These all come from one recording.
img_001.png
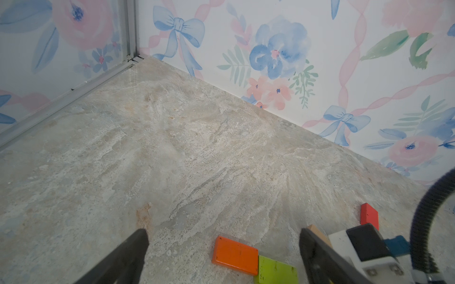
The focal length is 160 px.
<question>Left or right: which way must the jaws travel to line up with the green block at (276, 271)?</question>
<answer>right</answer>
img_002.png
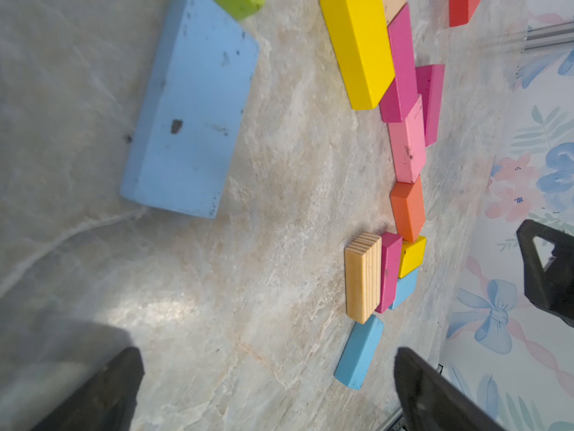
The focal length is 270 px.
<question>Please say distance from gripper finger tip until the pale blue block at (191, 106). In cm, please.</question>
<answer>8.3 cm</answer>
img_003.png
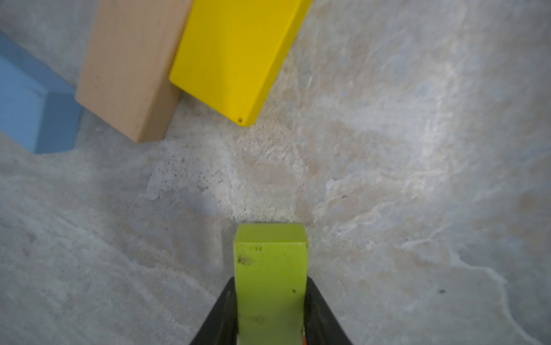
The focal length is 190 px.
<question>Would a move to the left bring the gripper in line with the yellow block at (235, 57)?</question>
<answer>yep</answer>
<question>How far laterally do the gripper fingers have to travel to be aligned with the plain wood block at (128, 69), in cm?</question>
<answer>left: 5.0 cm</answer>
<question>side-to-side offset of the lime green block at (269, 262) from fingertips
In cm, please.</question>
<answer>left: 0.1 cm</answer>
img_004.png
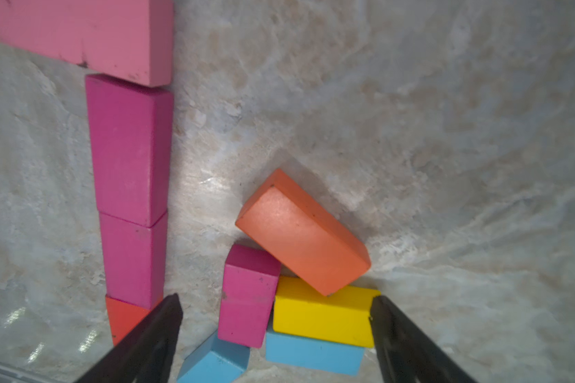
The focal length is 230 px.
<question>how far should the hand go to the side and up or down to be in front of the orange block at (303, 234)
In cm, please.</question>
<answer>right: 1.0 cm / up: 1.9 cm</answer>
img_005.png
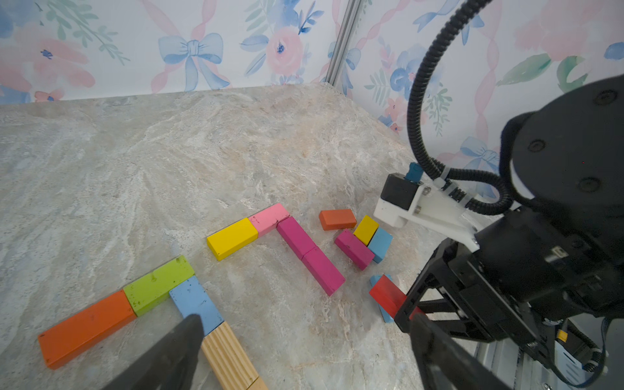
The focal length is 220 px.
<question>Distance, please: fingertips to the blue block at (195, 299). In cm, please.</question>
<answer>18.2 cm</answer>
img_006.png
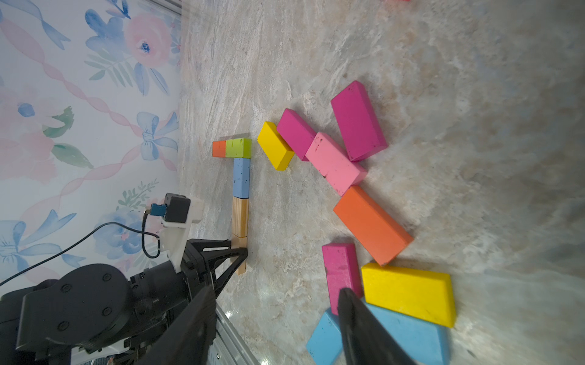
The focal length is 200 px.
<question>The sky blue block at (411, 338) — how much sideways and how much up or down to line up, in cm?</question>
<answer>right: 9.4 cm / down: 7.1 cm</answer>
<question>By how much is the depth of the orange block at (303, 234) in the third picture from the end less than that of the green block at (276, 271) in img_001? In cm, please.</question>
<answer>11.1 cm</answer>
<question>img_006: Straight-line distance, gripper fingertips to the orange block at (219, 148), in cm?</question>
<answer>33.5 cm</answer>
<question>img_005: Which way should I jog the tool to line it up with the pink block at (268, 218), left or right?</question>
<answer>left</answer>
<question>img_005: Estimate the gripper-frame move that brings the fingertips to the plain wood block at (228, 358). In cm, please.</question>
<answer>left: 7.3 cm / down: 13.0 cm / forward: 5.7 cm</answer>
